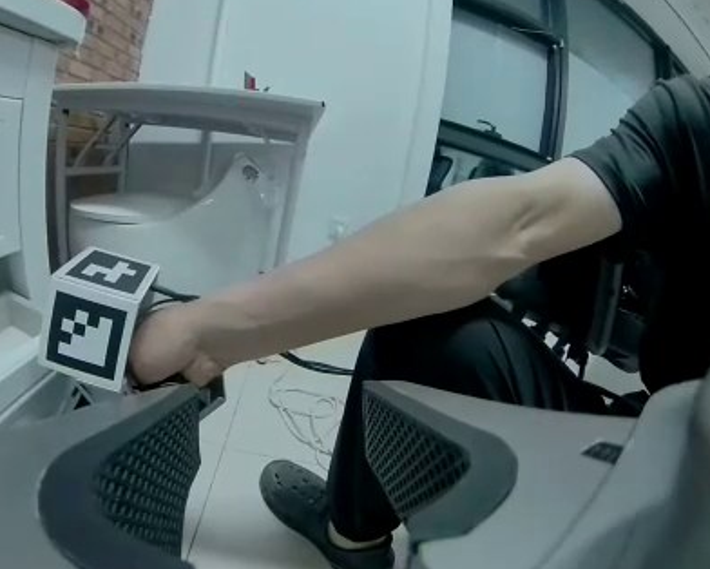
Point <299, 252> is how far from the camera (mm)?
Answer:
1187
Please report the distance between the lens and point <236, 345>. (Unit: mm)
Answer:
188
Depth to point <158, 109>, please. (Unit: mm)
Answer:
469
